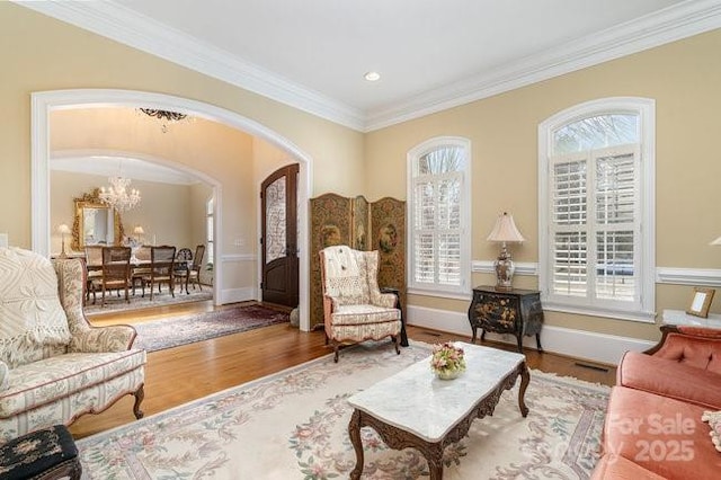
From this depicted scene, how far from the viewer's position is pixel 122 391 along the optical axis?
7.72 ft

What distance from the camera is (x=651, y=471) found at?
4.22 feet

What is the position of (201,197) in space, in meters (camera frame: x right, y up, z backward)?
(-4.76, 1.26, -10.29)

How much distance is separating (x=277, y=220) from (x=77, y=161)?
5768 millimetres

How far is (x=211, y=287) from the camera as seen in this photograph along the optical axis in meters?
9.12

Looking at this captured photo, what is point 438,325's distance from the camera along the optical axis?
15.9 feet

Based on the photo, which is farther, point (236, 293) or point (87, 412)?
point (236, 293)

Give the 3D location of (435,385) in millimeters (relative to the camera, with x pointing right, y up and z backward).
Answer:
(448, -872, -2062)

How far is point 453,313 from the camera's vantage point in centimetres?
471

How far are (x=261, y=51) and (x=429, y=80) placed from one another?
2095mm

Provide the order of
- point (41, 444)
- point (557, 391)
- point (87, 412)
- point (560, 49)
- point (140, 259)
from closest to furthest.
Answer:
point (41, 444)
point (87, 412)
point (557, 391)
point (560, 49)
point (140, 259)

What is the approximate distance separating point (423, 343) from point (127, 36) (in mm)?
4458

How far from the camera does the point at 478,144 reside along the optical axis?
450cm

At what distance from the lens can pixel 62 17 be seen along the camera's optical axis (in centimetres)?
287

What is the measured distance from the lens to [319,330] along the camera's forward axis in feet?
16.0

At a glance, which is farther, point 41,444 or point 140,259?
point 140,259

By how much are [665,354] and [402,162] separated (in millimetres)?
3801

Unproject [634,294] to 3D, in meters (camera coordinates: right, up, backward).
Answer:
(2.71, -0.54, -3.40)

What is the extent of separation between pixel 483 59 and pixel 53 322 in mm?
4727

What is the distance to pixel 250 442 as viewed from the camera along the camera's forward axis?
2.22m

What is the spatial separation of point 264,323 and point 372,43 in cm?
403

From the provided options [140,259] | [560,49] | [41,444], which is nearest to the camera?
[41,444]

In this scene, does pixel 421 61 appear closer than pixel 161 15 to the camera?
No
